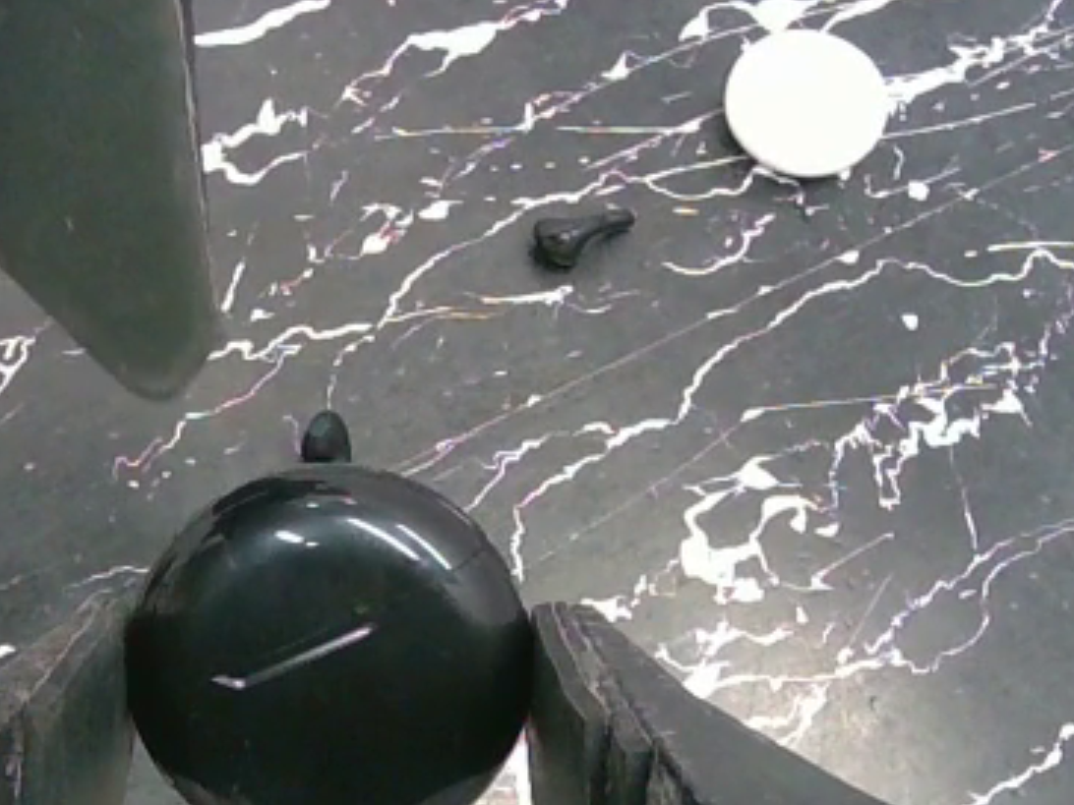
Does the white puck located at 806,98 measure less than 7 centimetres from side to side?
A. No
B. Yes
B
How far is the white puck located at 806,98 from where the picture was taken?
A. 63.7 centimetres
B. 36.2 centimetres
B
